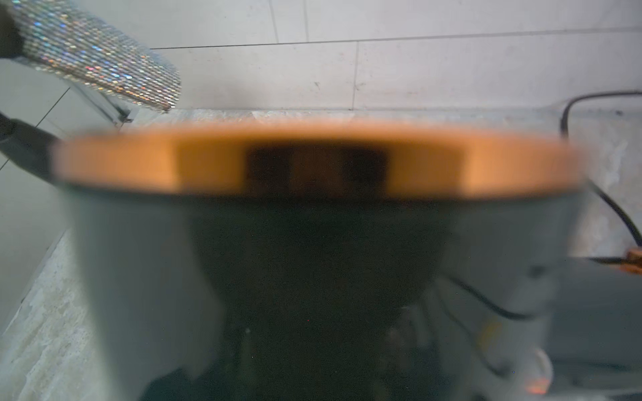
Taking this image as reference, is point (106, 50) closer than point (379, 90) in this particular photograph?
Yes

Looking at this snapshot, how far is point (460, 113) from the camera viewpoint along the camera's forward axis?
27.3 centimetres

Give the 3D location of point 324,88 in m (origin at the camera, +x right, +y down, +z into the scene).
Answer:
(0.017, -0.156, 0.305)

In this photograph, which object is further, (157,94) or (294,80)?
(294,80)

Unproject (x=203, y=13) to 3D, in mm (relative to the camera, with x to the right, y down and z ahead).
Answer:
(-120, -205, 249)

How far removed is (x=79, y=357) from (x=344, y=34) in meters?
0.400

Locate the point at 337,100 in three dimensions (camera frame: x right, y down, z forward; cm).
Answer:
(3.5, -14.5, 31.5)

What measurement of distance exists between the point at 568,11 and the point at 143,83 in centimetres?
37.7

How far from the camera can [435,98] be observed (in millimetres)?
296

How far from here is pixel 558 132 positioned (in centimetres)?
24.9

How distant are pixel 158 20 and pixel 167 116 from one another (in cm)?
10.9

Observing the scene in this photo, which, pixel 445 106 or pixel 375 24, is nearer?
pixel 375 24

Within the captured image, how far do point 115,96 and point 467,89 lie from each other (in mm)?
362

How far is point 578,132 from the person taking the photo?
24.6cm

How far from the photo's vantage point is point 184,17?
255 mm

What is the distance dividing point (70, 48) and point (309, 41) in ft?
0.711

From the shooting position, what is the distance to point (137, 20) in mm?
262

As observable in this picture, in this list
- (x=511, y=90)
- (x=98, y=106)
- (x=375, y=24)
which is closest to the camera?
(x=375, y=24)

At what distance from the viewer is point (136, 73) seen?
0.474ft

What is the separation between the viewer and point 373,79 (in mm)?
288

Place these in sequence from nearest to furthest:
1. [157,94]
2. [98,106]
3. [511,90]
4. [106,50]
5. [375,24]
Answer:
[106,50] < [157,94] < [375,24] < [511,90] < [98,106]

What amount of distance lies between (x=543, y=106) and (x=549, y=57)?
0.157 feet

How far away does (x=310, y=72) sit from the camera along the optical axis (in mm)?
290
